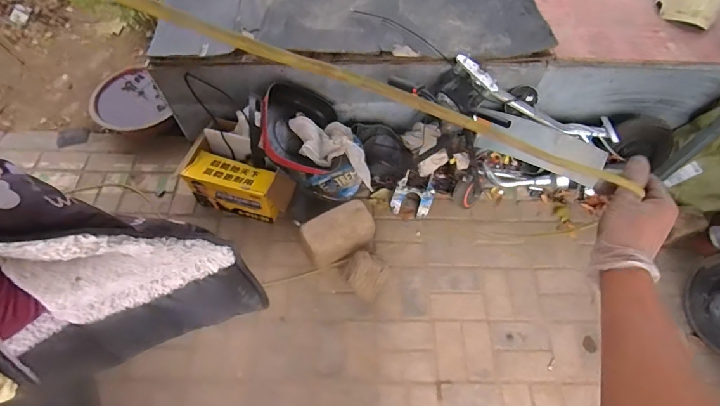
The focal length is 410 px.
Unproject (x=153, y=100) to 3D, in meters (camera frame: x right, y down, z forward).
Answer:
(-1.029, -0.511, 2.045)

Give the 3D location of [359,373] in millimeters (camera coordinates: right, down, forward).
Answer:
(-2, 522, 1248)

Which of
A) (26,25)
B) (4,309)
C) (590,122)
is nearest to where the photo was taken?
(4,309)

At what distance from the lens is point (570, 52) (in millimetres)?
1364

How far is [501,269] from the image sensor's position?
1.501 m

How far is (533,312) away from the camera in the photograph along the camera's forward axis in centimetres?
140.0

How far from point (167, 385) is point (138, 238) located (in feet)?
2.708

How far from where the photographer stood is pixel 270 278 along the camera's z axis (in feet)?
4.592

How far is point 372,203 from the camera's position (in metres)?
1.556

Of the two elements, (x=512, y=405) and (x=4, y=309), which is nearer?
(x=4, y=309)

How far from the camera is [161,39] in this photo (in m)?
1.300

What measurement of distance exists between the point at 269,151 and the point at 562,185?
1048 mm

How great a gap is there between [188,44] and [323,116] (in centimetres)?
49.4

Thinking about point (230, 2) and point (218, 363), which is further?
point (230, 2)

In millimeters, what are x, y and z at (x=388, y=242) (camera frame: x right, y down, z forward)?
(103, 143, 1471)

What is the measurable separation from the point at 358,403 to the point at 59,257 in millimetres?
929

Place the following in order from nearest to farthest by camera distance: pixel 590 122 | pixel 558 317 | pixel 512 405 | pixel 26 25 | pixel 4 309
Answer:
pixel 4 309 < pixel 512 405 < pixel 558 317 < pixel 590 122 < pixel 26 25

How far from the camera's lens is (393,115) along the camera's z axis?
1.538 metres

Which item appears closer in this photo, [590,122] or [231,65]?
[231,65]

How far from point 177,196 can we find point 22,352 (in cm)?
79.0

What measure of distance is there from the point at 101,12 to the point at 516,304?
236.7 cm

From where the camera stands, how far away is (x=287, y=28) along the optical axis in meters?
1.415

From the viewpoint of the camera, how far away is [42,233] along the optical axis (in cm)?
52.0
